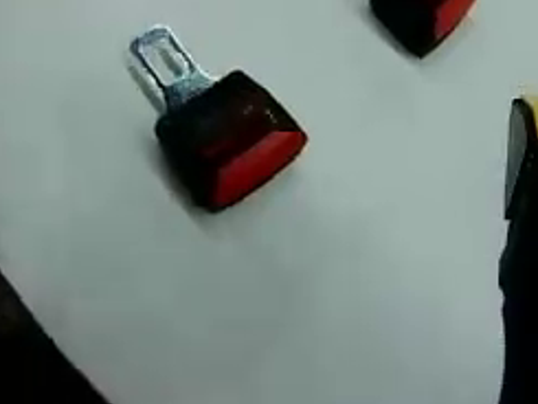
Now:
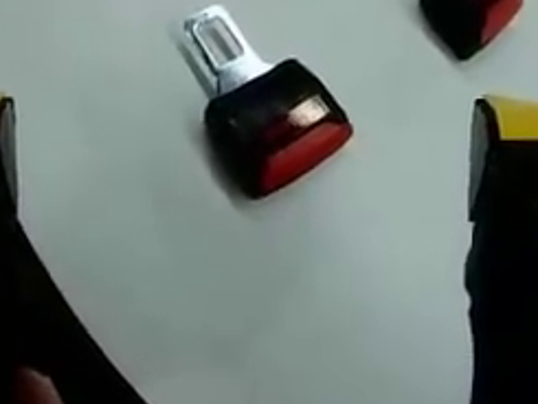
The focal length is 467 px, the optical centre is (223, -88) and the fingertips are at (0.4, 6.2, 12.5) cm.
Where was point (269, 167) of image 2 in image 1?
[221, 180]
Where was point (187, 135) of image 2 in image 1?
[142, 152]
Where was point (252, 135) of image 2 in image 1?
[203, 149]
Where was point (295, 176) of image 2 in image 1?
[250, 188]
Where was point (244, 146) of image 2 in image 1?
[197, 160]
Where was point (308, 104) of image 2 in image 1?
[257, 114]
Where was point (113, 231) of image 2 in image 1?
[77, 252]
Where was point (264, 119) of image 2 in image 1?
[214, 132]
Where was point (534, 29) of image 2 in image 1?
[493, 20]
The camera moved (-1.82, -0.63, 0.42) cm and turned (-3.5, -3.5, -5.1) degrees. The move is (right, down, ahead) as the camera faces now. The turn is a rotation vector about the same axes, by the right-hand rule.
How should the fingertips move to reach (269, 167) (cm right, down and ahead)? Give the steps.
Match in image 1: (221, 180)
Lens distortion: too large to triangulate
Depth ≈ 16.7 cm
Right of the camera ≈ 1.8 cm
Down from the camera ≈ 10.3 cm
Offset = (right, down, depth) − fingertips = (1.8, 10.3, 16.7) − (0.4, 6.2, 12.5) = (1.4, 4.1, 4.2) cm
Between the fingers? no
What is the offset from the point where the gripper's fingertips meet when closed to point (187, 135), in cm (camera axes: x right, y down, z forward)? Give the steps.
Match in image 1: (142, 152)
Lens distortion: too large to triangulate
Depth ≈ 19.5 cm
Right of the camera ≈ -1.6 cm
Down from the camera ≈ 10.1 cm
Offset = (right, down, depth) − fingertips = (-1.6, 10.1, 19.5) − (0.4, 6.2, 12.5) = (-2.0, 3.9, 7.0) cm
Between the fingers? no
